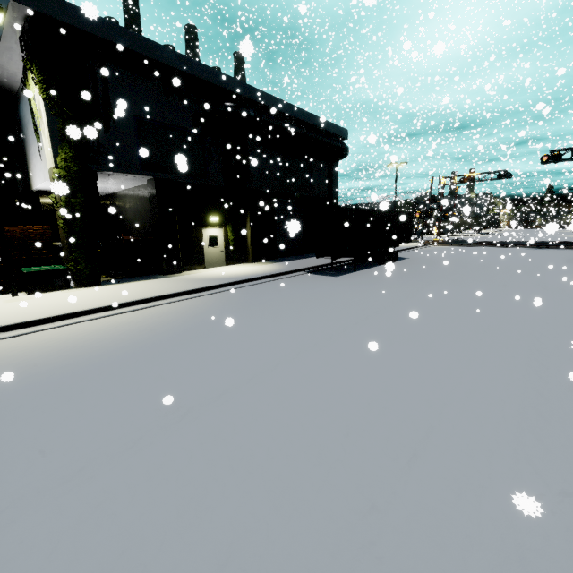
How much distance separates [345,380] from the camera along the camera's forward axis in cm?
497

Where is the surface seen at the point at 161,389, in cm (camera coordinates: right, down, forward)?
(-209, 173, 480)

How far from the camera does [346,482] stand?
9.82 feet

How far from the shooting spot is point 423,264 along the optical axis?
19.1m

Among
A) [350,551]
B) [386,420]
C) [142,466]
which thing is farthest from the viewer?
[386,420]

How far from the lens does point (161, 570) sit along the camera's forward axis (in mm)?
2250

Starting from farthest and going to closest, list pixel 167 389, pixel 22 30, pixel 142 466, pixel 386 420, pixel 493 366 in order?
pixel 22 30 → pixel 493 366 → pixel 167 389 → pixel 386 420 → pixel 142 466

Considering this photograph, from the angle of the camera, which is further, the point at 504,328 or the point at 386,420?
the point at 504,328

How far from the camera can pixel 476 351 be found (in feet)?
19.6

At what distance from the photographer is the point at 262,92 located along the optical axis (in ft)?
58.1

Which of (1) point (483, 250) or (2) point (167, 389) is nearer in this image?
(2) point (167, 389)

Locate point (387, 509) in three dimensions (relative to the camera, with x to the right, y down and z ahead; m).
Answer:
(0.95, 2.11, 2.70)

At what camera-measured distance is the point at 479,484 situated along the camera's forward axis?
2.93 metres

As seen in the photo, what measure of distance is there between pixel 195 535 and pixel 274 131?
19.9 metres

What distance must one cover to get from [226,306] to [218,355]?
3968mm

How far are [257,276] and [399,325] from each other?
8052mm

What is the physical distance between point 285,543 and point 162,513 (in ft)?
3.93

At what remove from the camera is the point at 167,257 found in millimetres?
15156

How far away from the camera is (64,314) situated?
8492 mm

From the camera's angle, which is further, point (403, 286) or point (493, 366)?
point (403, 286)

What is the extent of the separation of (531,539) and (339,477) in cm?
163

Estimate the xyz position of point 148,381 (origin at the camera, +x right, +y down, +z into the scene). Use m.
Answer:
(-2.45, 1.69, 5.08)

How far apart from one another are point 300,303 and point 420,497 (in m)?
7.39
